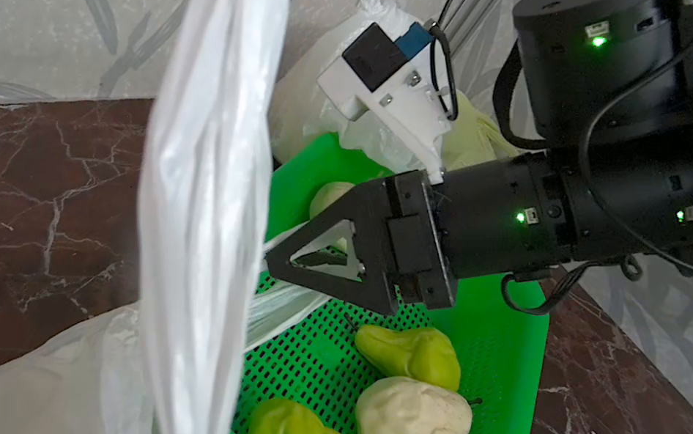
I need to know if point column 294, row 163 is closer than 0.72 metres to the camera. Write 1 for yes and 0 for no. 1
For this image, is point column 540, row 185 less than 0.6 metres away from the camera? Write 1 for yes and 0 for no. 1
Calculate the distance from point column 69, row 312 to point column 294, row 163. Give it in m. 0.248 metres
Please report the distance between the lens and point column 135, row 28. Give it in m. 0.535 metres
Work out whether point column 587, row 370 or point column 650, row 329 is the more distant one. point column 650, row 329
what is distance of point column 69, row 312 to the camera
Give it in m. 0.366 metres
